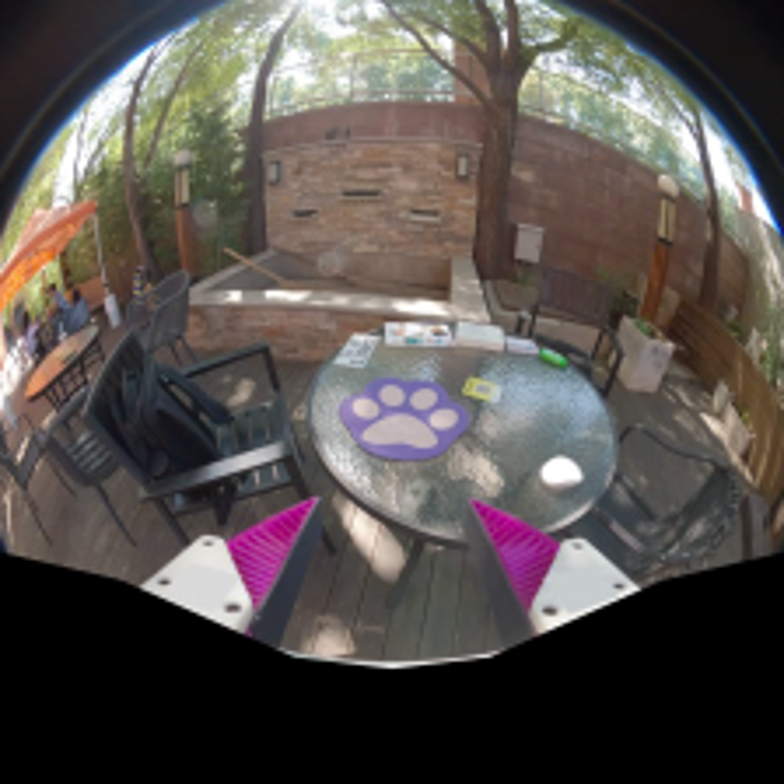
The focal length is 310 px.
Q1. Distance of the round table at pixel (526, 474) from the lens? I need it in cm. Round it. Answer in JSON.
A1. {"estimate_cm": 53}

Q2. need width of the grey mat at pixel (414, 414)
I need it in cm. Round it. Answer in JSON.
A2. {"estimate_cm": 26}

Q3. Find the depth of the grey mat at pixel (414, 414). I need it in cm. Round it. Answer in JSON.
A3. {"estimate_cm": 66}

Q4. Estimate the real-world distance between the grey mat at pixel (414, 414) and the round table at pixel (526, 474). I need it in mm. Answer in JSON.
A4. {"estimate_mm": 267}

